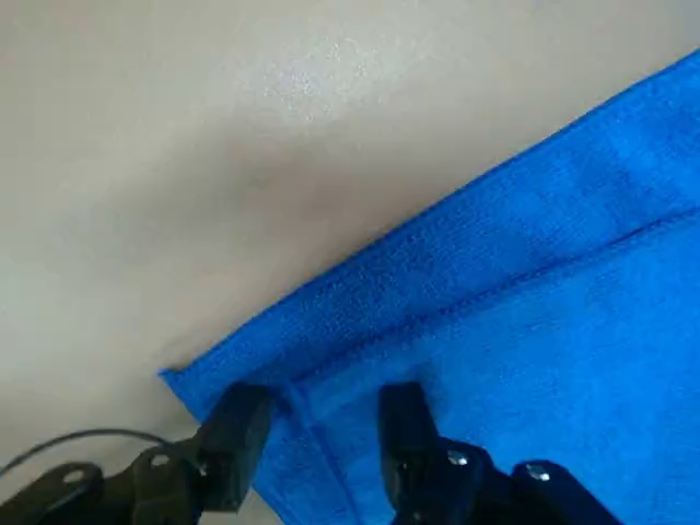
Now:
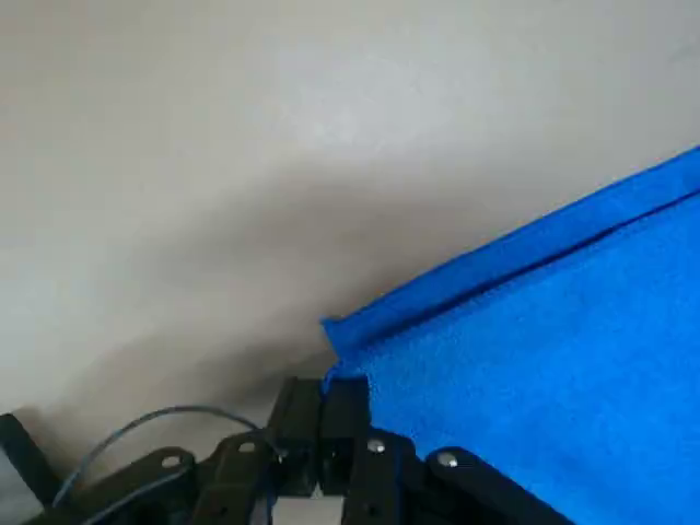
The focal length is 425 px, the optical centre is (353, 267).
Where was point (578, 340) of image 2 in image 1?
[467, 362]
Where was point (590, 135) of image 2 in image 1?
[453, 111]
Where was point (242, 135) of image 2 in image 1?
[7, 154]
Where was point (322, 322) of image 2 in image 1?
[161, 372]
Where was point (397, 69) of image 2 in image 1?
[194, 49]
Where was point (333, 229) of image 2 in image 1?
[152, 260]
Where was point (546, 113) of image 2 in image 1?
[394, 88]
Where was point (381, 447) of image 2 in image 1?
on the gripper
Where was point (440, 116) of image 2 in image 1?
[260, 105]
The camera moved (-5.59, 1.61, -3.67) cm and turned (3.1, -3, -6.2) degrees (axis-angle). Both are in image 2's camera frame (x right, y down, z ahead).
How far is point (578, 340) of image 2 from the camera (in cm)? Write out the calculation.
Same point in image 1: (467, 362)
Lens distortion: small
With the camera's turn undone = (467, 362) rotated by (-3.1, 3, 6.2) degrees = (480, 401)
Parallax in x = 480 - 578 = -98 px
Pixels from centre = 480 - 353 = 127 px
Depth = (focal length · move right - pixels from centre · move ahead) / parallax = (425 · (-5.59) - 127 · (-3.67)) / (-98) = (-2375.75 - (-466.09)) / (-98) = -1909.66 / (-98) = 19.5 cm
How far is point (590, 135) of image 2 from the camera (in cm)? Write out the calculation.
Same point in image 1: (453, 111)
Lens distortion: small
With the camera's turn undone = (453, 111) rotated by (-3.1, 3, 6.2) degrees = (490, 147)
Parallax in x = 490 - 590 = -100 px
Pixels from centre = 490 - 353 = 137 px
Depth = (focal length · move right - pixels from centre · move ahead) / parallax = (425 · (-5.59) - 137 · (-3.67)) / (-100) = (-2375.75 - (-502.79)) / (-100) = -1872.96 / (-100) = 18.7 cm
